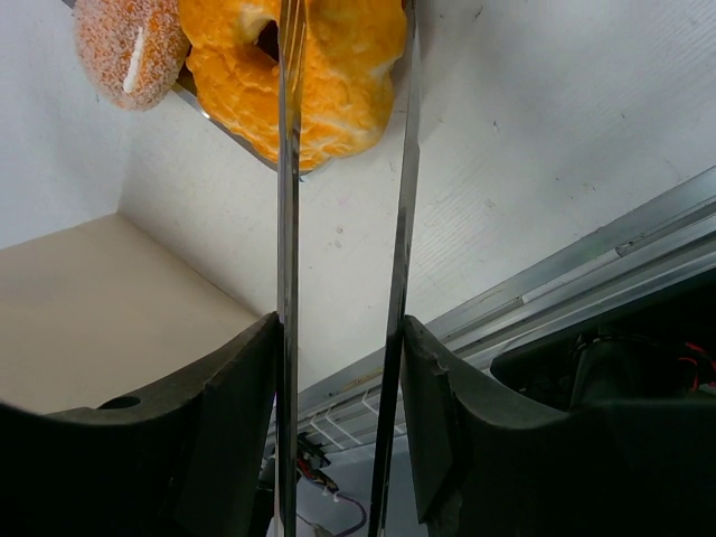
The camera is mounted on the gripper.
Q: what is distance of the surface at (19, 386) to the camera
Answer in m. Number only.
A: 0.305
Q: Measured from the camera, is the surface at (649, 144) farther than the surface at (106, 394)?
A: no
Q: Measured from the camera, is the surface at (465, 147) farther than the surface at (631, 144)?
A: yes
